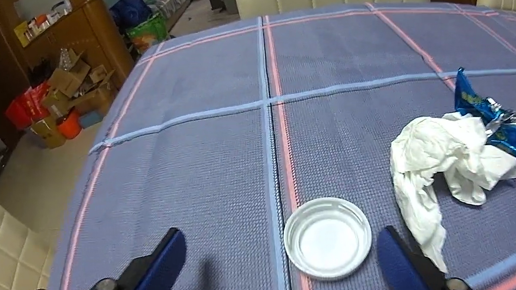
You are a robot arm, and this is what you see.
<question>in the image, relative to the white tissue, is the white lid left or right?</question>
<answer>left</answer>
<question>To get to the white lid, what vertical direction in the photo does the white tissue need to move in?</question>
<answer>down</answer>
<question>Is the white lid less than 2 centimeters wide from edge to edge? Write 1 for yes and 0 for no.</question>
<answer>0</answer>
